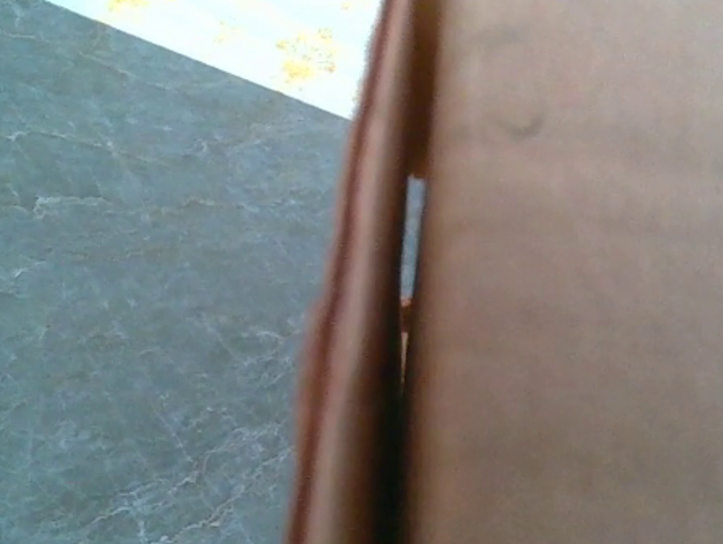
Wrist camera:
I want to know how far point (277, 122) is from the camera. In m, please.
0.477 m
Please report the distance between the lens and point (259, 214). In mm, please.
389 mm
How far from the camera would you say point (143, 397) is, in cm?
25.6 cm
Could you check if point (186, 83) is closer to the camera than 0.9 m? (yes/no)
yes
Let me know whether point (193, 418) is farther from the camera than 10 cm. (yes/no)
yes
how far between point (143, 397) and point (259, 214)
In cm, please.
16.0 cm
